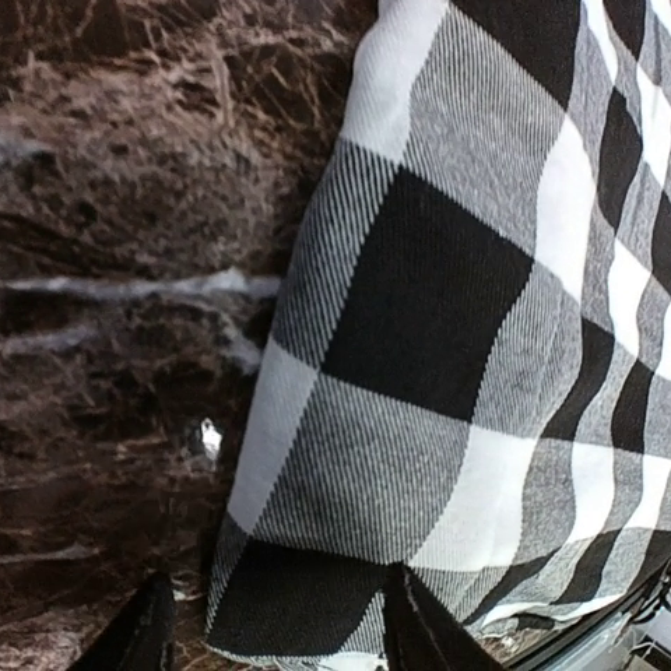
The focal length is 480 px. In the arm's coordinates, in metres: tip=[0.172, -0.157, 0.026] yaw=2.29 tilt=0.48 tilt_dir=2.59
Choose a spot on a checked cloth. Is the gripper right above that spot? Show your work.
Checked cloth: at (492, 404)
Where the gripper would land: (269, 574)
Offset right in the image: about 0.051 m
Offset up in the image: about 0.034 m
Image right, in the arm's axes = (cos(yaw), sin(yaw)) = (cos(2.29), sin(2.29)) = (-0.659, 0.752)
Image up, in the arm's axes = (-sin(yaw), cos(yaw)) = (-0.752, -0.659)
Move = offset right * image right + offset up * image up = 0.051 * (-0.659, 0.752) + 0.034 * (-0.752, -0.659) = (-0.059, 0.016) m
Goal = tip + move = (0.172, -0.157) + (-0.059, 0.016) = (0.113, -0.141) m
Length of the move = sqrt((-0.059)^2 + 0.016^2) = 0.061 m
Lined up (within 0.02 m)? 0.061 >= 0.02, so no
